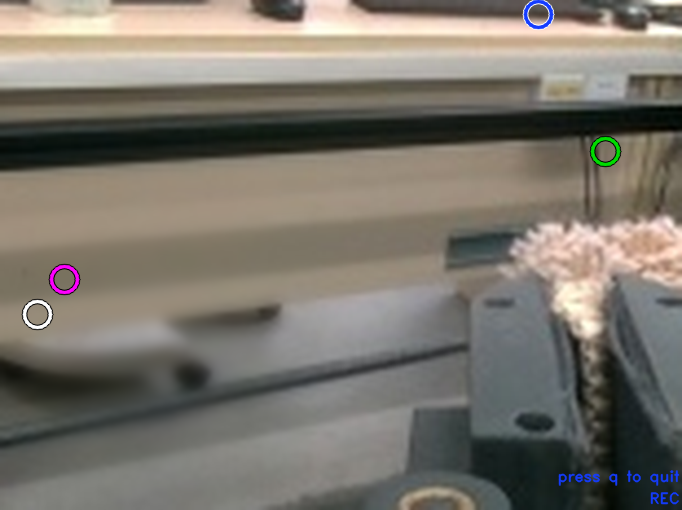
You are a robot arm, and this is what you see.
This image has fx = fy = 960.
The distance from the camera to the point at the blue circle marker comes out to 1.62 m.
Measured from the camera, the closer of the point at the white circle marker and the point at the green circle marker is the point at the white circle marker.
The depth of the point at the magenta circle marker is 1.36 m.
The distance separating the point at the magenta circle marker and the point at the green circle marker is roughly 0.88 m.
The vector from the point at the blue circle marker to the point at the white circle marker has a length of 0.93 m.
